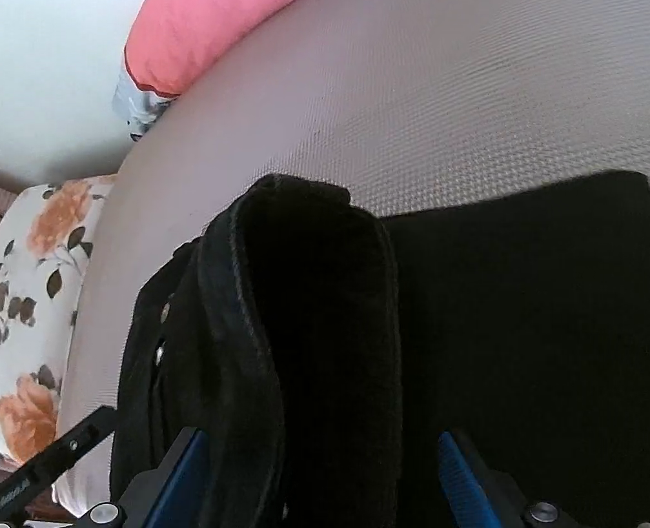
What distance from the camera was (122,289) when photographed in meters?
0.416

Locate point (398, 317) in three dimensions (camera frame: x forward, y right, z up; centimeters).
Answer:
(14.8, 2.8, -2.0)

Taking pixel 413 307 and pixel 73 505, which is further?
pixel 73 505

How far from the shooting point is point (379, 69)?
0.223 metres

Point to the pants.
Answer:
(311, 374)

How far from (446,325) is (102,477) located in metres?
0.386

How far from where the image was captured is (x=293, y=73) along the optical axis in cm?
30.0

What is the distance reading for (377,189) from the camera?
0.187m

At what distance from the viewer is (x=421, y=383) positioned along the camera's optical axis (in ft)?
0.433

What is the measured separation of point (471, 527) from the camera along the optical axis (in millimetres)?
75

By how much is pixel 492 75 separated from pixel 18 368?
2.532 ft

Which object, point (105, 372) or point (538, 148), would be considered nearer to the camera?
point (538, 148)

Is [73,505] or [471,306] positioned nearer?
[471,306]

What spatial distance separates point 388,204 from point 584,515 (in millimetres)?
145

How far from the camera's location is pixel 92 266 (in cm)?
59.1

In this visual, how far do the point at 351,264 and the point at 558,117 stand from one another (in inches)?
4.10

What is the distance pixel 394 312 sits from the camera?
0.467ft

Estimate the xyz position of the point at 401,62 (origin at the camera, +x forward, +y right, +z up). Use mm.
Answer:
(211, 44, 120)
